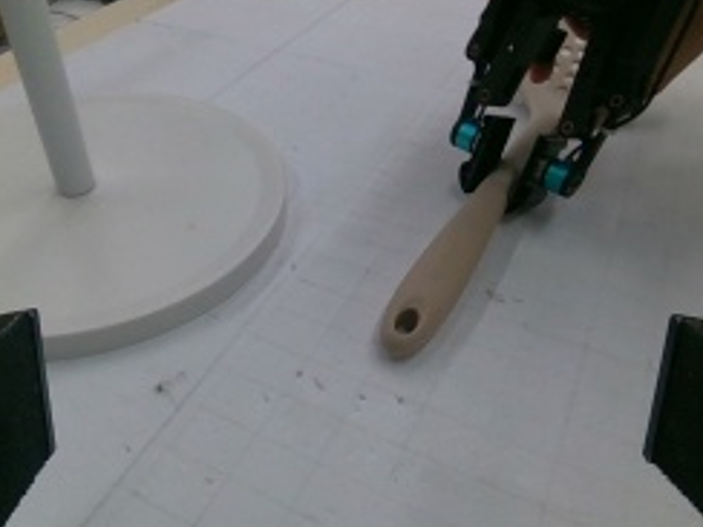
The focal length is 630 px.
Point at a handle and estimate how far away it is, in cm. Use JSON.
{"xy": [427, 292], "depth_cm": 25.3}
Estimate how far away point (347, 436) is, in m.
0.223
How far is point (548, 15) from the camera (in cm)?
27.7
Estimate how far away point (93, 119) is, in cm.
36.5
